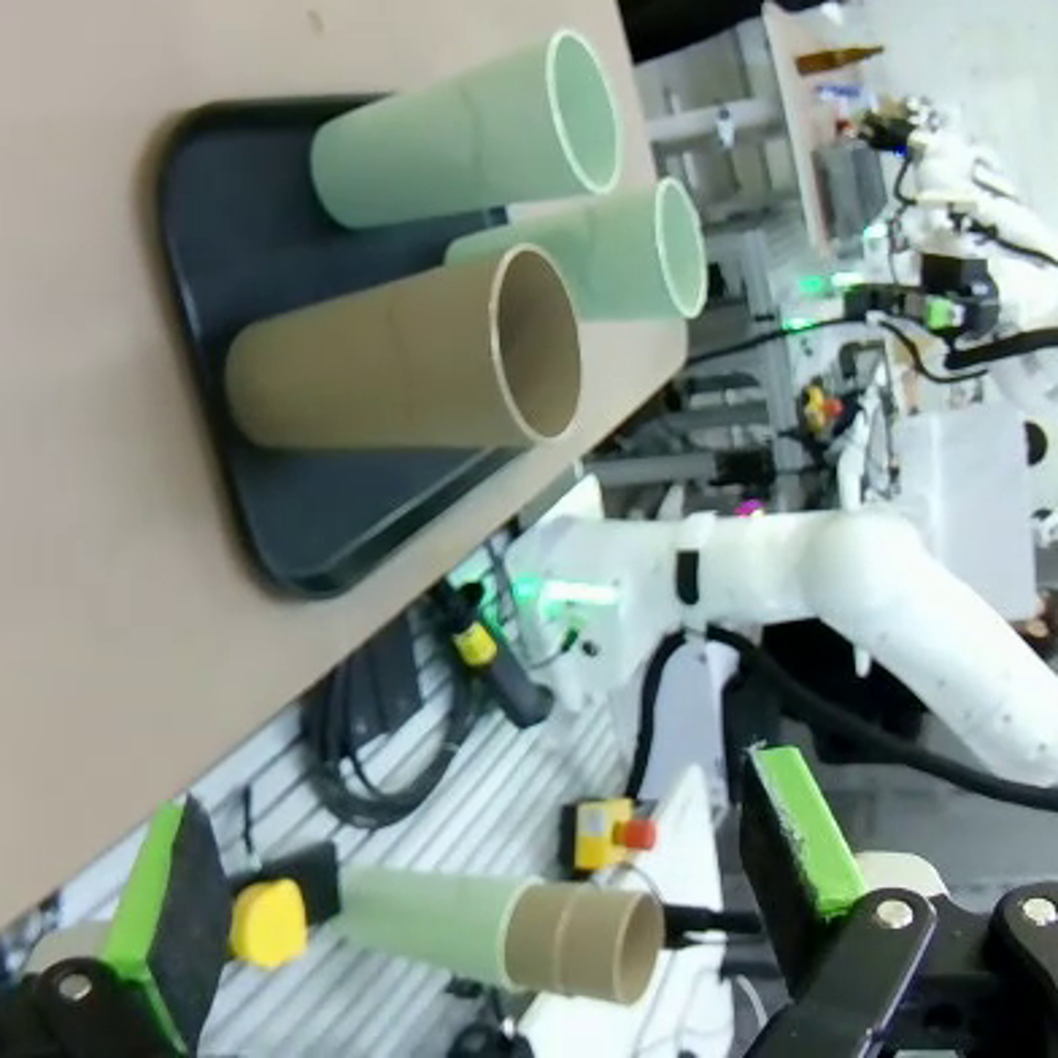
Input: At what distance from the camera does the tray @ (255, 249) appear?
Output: 50.3 cm
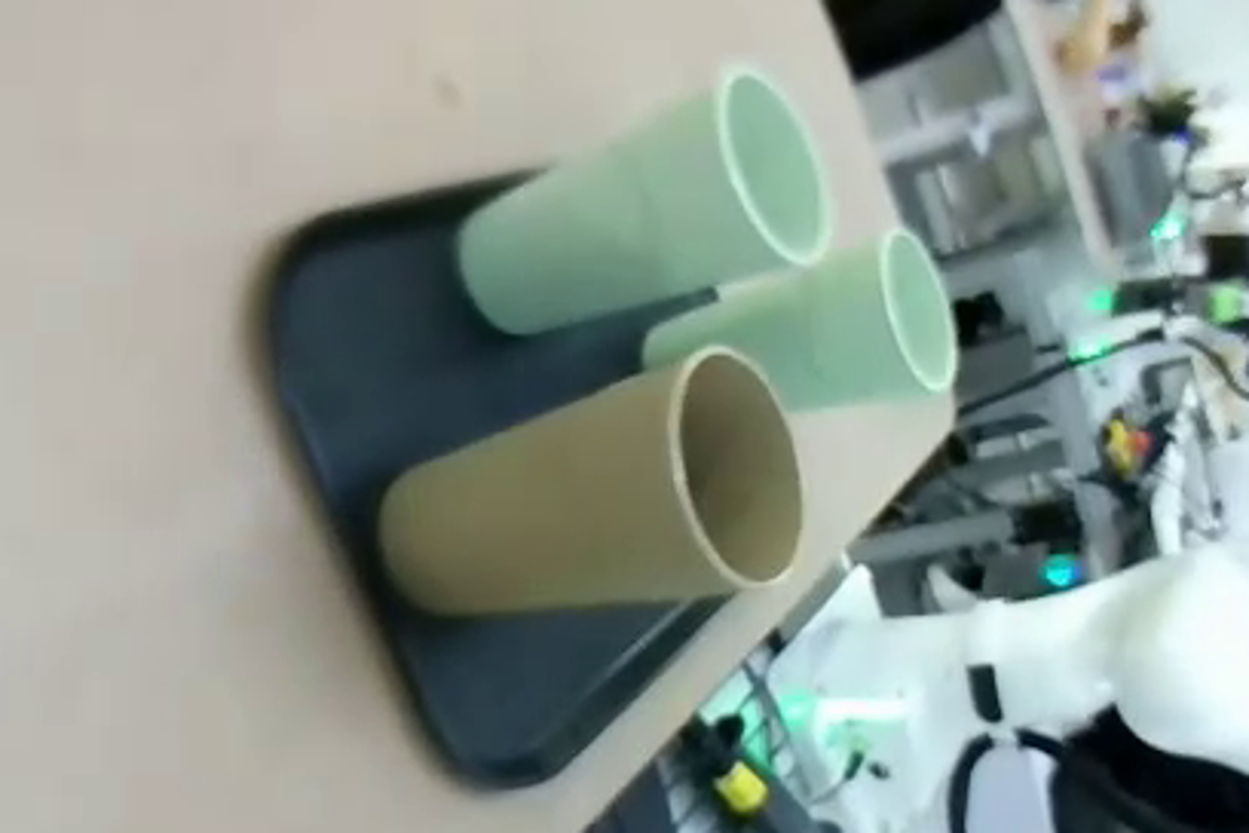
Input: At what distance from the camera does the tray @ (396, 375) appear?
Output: 47.2 cm
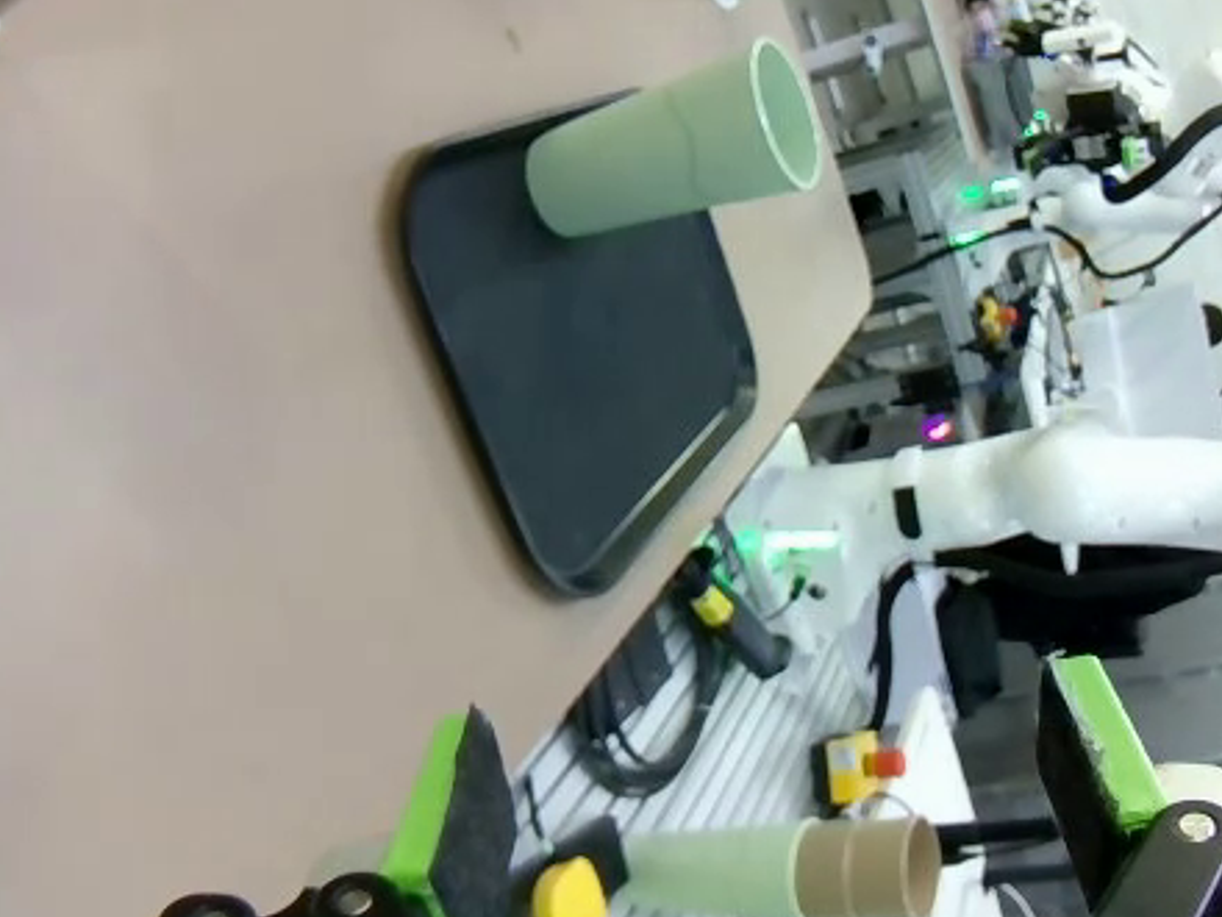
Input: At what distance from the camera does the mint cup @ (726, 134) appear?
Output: 52.5 cm
